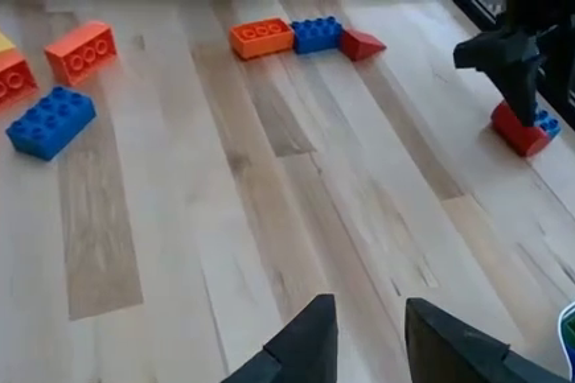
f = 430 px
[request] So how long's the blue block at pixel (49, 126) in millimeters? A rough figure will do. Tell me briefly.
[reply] Measured end to end, the blue block at pixel (49, 126) is approximately 68 mm.
